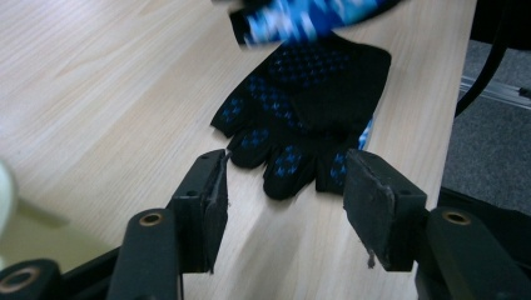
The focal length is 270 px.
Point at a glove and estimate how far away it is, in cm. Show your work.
Location: (301, 151)
Edge pixels: (237, 88), (359, 136)
Size in pixels = √((359 - 237)² + (136 - 88)²) = 131 px
Actual size ≈ 8.0 cm
Depth = focal length · actual size / size in pixels = 270 · 8.0 / 131 = 16.5 cm
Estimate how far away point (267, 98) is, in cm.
17.1
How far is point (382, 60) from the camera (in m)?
0.19
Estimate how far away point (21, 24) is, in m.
0.23
